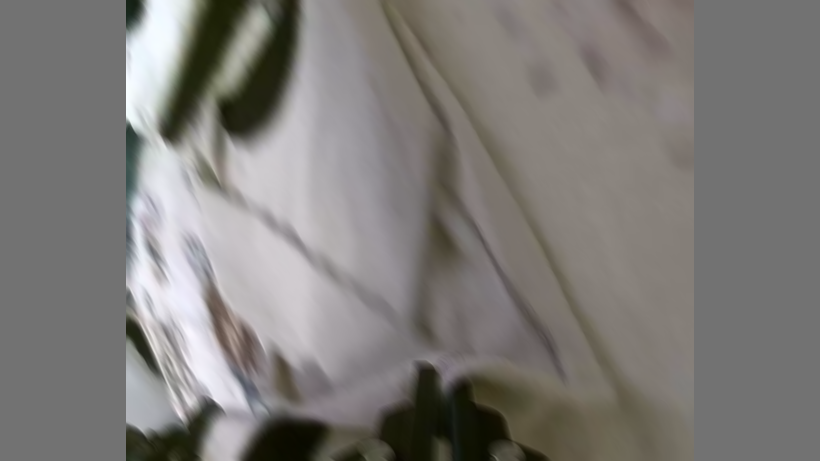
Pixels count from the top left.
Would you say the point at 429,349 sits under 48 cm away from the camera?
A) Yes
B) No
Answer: A
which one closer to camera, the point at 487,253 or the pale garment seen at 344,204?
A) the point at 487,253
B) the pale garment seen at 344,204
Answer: A
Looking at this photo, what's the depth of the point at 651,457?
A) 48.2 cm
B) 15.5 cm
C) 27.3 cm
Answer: B
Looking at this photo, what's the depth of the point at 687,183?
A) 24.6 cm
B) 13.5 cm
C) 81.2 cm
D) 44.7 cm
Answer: B
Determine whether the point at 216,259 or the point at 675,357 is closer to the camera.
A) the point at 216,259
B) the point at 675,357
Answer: B
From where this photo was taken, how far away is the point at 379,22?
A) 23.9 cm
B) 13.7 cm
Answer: A
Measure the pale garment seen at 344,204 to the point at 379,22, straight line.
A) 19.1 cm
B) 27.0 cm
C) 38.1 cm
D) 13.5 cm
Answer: D
